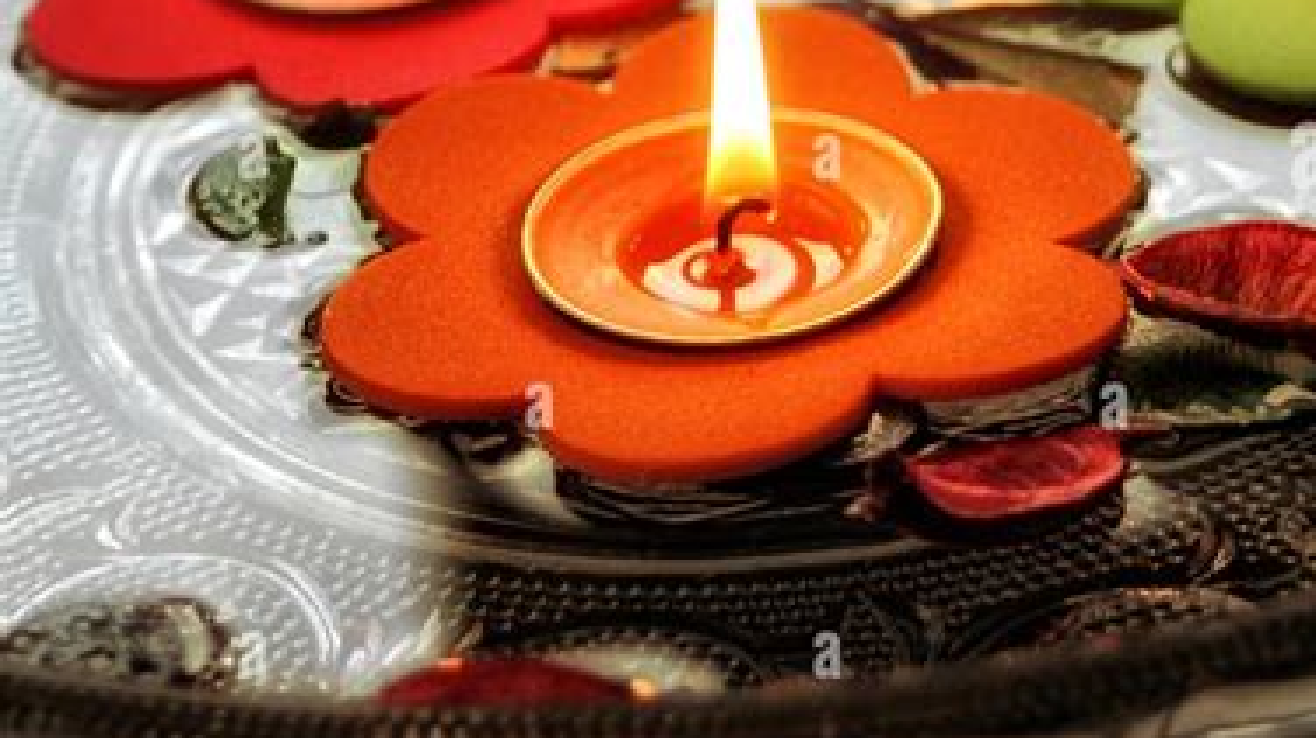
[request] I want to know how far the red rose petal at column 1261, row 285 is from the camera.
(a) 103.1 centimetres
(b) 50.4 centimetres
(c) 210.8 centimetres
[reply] b
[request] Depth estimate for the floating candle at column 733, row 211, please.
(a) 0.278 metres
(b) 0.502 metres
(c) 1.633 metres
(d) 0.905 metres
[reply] b
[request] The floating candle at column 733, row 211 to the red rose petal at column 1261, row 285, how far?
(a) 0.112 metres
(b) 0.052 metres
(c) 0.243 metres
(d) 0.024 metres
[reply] b
